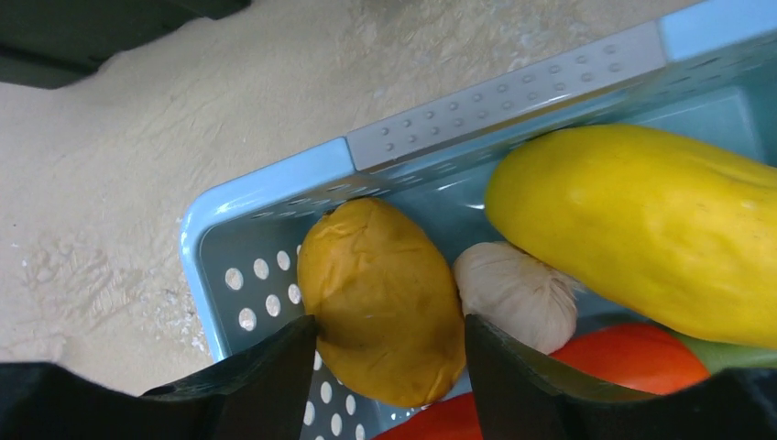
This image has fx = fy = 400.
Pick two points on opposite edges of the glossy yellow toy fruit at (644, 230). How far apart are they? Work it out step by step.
Real span ≈ 5.6 cm
Opposite edges: (620, 304), (676, 135)
Apparent span = √((676 - 620)² + (304 - 135)²) = 178 px
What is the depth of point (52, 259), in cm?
25.0
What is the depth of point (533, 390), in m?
0.074
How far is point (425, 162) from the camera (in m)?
0.133
